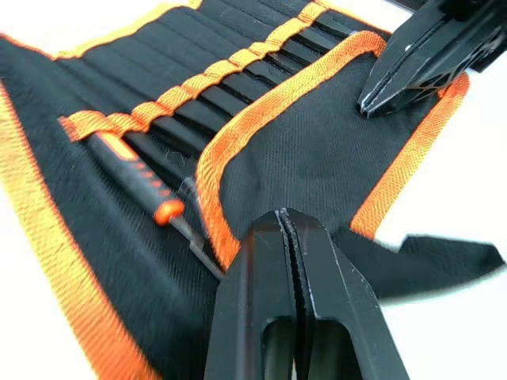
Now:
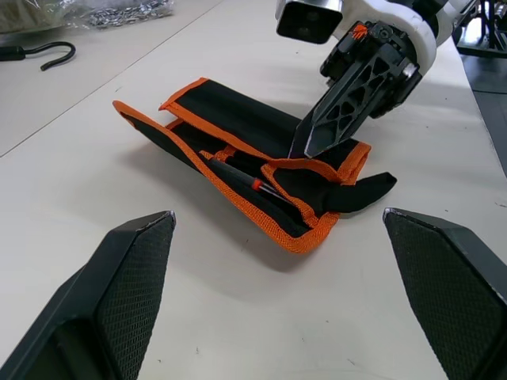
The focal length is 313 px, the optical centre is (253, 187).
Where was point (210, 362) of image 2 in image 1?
out of view
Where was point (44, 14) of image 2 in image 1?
out of view
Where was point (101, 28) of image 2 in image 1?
out of view
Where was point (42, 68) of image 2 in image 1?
out of view
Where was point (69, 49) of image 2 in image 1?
out of view
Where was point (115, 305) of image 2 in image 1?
on the gripper
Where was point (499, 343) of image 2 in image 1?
on the gripper
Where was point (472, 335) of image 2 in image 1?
on the gripper
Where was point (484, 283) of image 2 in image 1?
on the gripper
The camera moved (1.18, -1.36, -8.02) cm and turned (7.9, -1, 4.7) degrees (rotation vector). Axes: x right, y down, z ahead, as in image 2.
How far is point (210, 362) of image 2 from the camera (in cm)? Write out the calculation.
Match in image 1: out of view, so can't triangulate
Depth by eye ≈ 14.2 cm
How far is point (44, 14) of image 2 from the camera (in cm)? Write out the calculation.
Match in image 1: out of view, so can't triangulate
Depth by eye ≈ 38.6 cm
